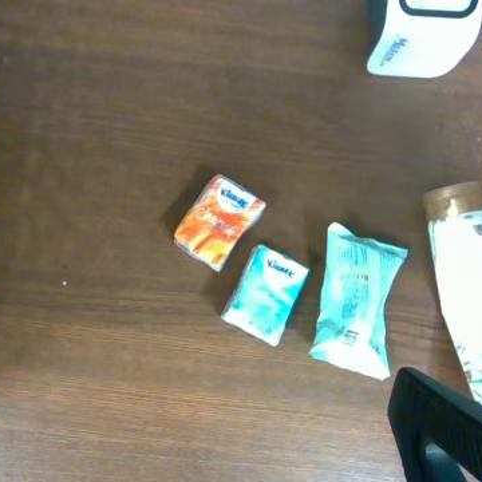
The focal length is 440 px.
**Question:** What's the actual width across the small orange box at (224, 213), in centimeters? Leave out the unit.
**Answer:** 5

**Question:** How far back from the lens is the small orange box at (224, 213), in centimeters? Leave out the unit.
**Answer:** 40

